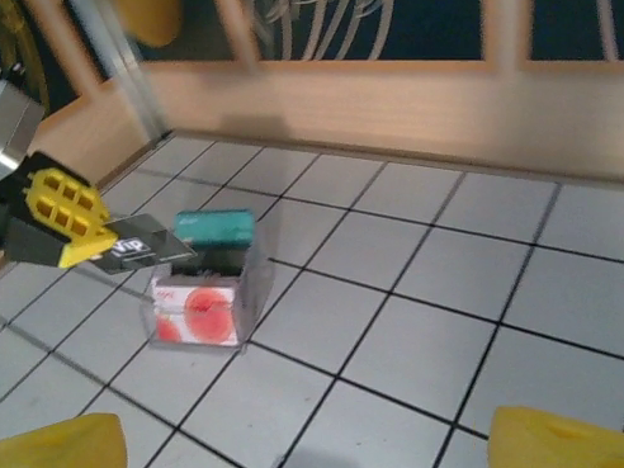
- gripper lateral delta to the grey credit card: left by 0.101 m
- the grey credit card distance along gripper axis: 0.237 m
